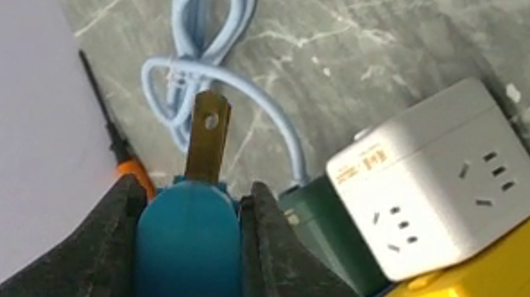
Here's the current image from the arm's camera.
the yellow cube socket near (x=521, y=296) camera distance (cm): 27.4
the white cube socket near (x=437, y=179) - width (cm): 7.1
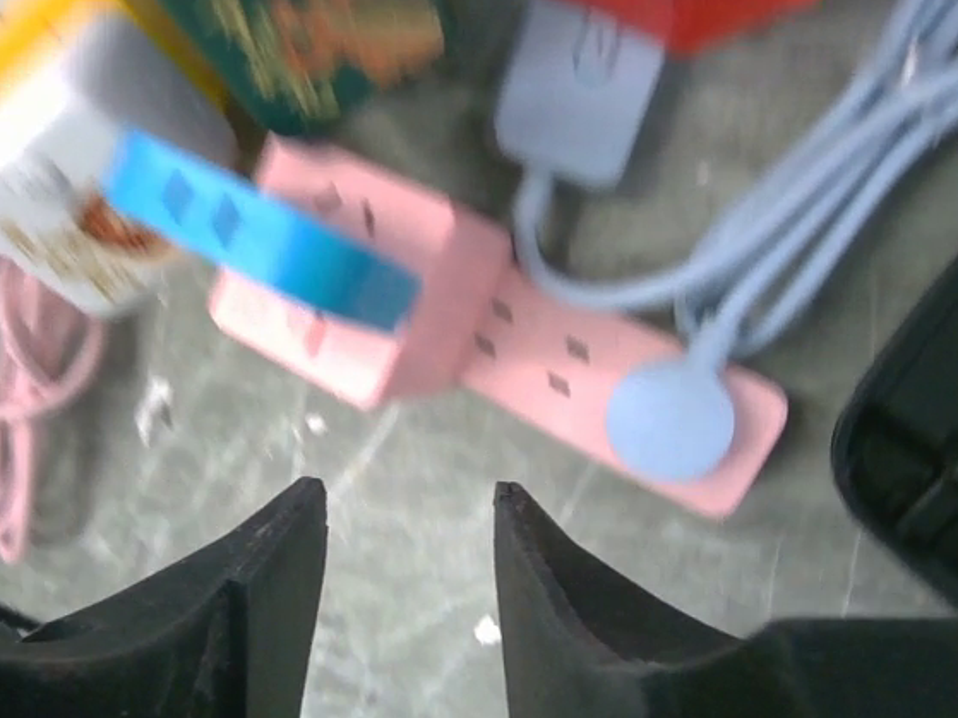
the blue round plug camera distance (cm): 21.3
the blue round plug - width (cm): 3.5
